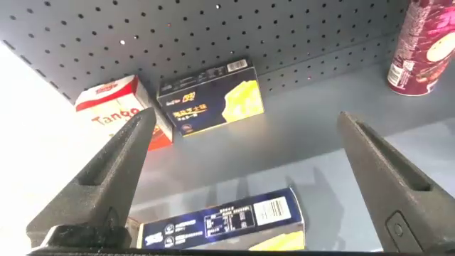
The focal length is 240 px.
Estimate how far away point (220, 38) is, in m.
0.361
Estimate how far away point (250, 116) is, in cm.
43.8
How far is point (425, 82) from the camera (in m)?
0.352
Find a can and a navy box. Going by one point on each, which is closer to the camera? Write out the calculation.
Can: pixel (424, 52), depth ≈ 32.0 cm
Navy box: pixel (257, 223), depth ≈ 21.2 cm
Compare the depths: 21.2 < 32.0
Closer to the camera: navy box
